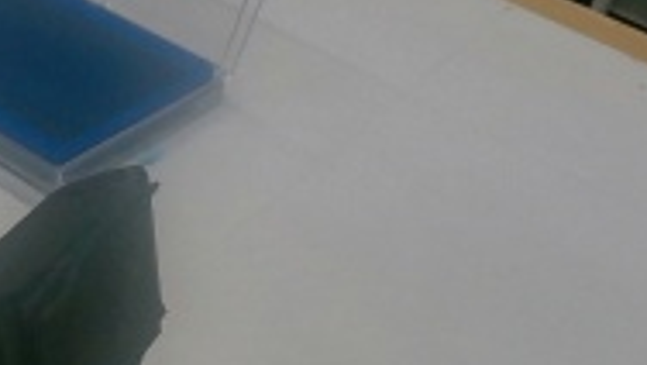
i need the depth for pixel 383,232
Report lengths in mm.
~266 mm.
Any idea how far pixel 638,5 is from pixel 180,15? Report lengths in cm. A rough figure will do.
~156 cm.
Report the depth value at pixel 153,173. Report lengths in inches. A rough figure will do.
~11 in.
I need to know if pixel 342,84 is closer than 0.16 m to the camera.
No.
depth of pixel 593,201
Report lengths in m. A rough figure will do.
~0.30 m.
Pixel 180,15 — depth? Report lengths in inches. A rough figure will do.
~13 in.
